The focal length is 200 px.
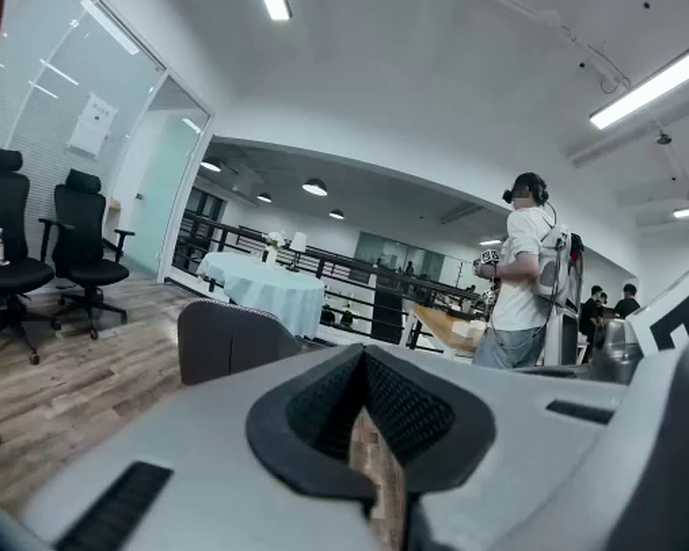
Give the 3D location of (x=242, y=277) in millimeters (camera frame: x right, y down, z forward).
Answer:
(-622, 22, 1196)

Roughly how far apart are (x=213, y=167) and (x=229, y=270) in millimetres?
4285

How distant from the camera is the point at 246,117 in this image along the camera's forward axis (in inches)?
85.66

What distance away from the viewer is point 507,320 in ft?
3.039

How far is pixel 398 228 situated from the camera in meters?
4.618

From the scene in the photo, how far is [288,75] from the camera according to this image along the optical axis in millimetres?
2069

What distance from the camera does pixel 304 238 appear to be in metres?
1.933

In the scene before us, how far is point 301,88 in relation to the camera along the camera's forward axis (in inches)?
81.96

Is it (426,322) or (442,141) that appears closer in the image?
(426,322)

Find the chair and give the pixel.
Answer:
(233, 337)

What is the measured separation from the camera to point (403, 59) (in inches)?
72.59

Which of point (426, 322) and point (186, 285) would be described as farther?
point (186, 285)

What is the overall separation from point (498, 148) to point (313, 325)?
3.042 meters

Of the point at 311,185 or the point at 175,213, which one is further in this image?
the point at 311,185

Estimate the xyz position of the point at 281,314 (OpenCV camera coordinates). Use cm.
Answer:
(-40.9, 25.5, 132.0)

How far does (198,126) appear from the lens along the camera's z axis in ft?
6.481

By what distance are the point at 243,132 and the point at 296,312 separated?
2.481 metres

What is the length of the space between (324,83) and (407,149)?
4.924ft
